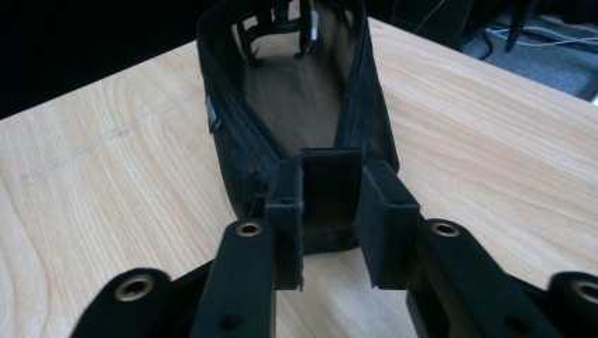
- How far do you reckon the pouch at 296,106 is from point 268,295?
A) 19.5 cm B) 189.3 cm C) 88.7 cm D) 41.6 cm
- A
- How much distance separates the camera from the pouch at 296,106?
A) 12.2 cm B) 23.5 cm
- B
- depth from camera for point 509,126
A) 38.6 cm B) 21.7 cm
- B
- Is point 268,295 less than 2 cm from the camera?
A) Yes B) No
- B
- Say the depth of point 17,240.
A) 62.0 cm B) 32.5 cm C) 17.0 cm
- C
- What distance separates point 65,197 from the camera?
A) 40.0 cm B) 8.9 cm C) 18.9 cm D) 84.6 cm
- C
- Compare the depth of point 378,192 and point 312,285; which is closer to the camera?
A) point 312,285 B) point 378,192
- B
